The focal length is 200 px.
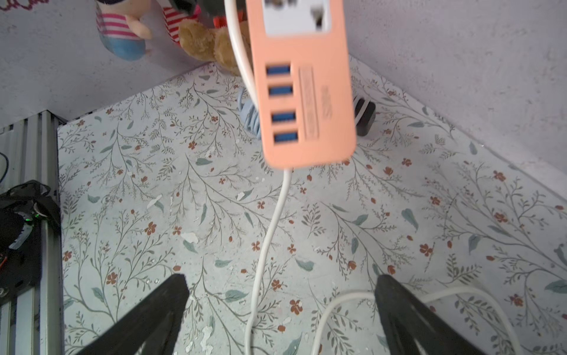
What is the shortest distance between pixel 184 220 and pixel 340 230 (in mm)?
255

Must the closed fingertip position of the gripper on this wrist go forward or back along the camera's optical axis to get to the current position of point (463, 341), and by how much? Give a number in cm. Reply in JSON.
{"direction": "back", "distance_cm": 3.4}

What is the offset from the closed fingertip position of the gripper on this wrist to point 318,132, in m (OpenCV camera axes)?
(0.018, -0.069, 0.000)

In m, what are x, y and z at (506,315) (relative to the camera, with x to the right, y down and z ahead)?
(0.282, 0.165, 0.247)

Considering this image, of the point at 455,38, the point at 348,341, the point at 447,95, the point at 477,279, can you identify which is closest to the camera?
the point at 348,341

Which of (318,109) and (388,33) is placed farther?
(388,33)

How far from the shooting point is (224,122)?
0.437 metres

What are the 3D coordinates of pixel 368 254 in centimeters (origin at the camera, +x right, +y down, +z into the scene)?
(12.8, 11.0, 29.0)

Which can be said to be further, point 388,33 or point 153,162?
point 388,33

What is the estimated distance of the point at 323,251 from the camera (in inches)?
11.66

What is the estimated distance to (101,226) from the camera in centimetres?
33.5

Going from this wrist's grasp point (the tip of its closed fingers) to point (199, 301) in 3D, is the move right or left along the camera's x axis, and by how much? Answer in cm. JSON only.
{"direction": "left", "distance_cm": 11.4}

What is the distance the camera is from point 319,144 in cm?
9.6

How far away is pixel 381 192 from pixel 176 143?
40.7 centimetres

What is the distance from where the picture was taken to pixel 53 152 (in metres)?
0.425

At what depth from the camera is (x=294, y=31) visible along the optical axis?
9.3 centimetres

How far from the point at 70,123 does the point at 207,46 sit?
37.0 centimetres

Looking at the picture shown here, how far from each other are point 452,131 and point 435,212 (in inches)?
6.98

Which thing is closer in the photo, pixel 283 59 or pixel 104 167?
pixel 283 59

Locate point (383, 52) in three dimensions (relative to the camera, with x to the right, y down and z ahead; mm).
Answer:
(250, -275, 483)

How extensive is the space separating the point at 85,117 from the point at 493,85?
850 mm

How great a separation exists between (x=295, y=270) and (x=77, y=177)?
0.450 m

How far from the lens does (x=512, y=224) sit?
29.9cm

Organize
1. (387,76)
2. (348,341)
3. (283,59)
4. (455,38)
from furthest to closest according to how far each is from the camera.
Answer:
(387,76) → (455,38) → (348,341) → (283,59)

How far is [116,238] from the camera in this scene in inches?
12.73

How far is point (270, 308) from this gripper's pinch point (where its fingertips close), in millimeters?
207

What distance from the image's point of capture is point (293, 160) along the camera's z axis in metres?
0.095
